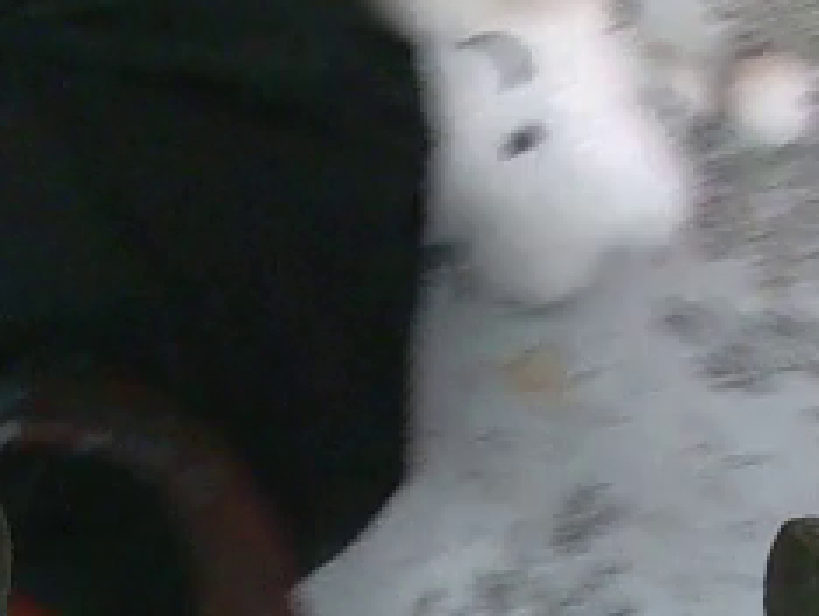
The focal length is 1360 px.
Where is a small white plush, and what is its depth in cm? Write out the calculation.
Position in the image: (558, 176)
Edges: (430, 124), (642, 64)
Apparent size = √((642 - 430)² + (124 - 64)²) = 220 px
Physical size ≈ 4.7 cm
Depth = focal length × physical size / apparent size = 1360 × 4.7 / 220 = 29.1 cm
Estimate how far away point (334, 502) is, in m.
0.25
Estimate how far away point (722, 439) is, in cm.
29.7
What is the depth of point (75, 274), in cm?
22.9
